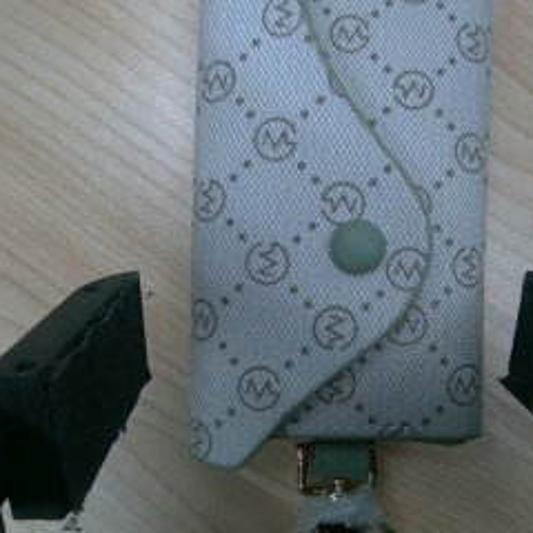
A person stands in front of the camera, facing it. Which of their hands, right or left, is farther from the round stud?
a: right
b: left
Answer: a
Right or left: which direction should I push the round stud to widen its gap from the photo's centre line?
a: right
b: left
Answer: a
